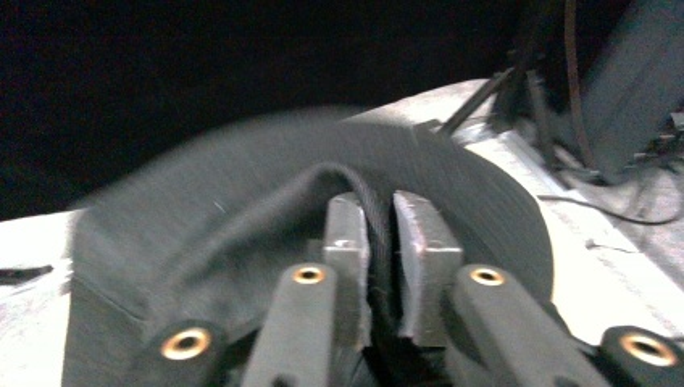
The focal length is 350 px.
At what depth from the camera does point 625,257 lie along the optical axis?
1102mm

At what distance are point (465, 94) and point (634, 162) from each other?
2.005ft

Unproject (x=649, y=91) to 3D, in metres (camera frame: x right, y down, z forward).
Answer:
(0.889, -0.296, 1.006)

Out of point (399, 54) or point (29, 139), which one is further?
point (399, 54)

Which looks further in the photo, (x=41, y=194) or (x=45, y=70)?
(x=41, y=194)

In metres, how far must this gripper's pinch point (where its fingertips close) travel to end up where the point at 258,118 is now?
0.990

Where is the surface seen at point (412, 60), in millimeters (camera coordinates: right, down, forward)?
(220, -414, 1089)

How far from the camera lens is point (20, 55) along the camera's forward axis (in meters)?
0.713

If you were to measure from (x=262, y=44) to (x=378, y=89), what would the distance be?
16.02 inches

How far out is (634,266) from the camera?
1081mm

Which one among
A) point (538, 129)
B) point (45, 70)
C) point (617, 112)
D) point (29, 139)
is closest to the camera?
point (45, 70)

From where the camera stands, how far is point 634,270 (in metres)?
1.074

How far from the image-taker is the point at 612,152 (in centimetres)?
117.1

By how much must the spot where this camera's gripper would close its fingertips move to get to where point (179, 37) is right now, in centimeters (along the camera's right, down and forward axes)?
(-37.7, -36.1, 68.2)

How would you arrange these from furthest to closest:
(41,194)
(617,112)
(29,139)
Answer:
(617,112), (41,194), (29,139)

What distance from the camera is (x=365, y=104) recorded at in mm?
1154

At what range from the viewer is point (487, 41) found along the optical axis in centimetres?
114.2

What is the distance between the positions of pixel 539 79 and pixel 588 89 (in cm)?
15.7

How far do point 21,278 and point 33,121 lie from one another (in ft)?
1.482

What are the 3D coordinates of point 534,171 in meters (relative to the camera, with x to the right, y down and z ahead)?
(0.723, -0.081, 1.306)

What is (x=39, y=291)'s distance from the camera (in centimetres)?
93.3

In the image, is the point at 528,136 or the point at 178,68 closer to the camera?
the point at 178,68

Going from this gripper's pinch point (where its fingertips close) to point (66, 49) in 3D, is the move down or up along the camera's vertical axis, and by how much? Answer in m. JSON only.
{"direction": "up", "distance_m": 0.310}

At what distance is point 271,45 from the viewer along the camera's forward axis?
89.0cm

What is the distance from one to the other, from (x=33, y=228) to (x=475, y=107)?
1.457 metres

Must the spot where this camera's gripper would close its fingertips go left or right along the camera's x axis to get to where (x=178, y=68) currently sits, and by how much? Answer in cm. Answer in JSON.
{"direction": "left", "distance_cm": 40.3}

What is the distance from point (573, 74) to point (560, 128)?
20.5 centimetres
